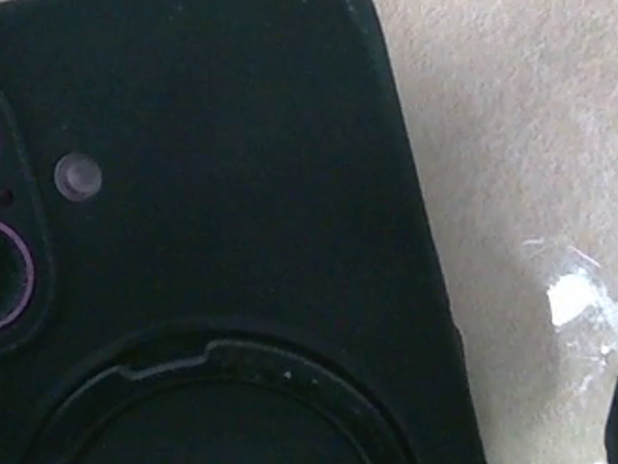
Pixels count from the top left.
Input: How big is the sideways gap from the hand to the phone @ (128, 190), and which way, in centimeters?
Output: 1.8 left
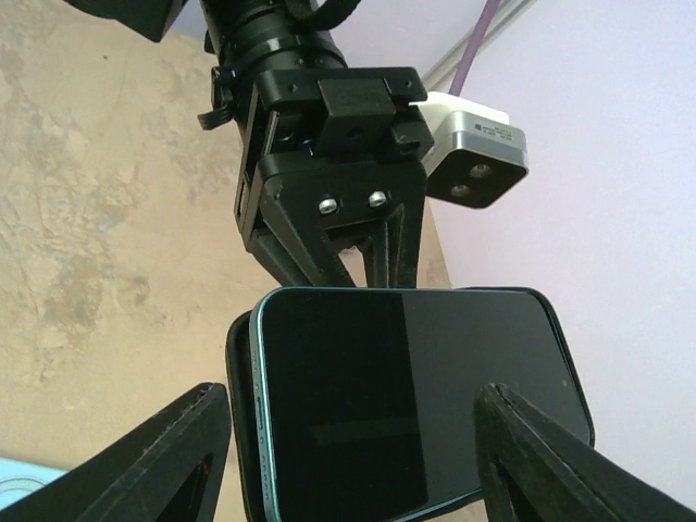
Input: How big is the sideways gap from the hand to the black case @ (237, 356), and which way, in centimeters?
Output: 3.7 left
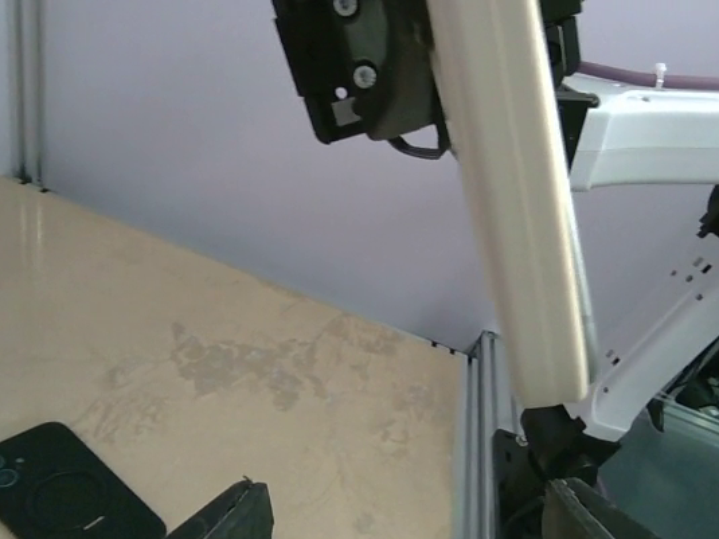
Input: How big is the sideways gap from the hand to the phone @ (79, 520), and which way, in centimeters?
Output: 24.3 left
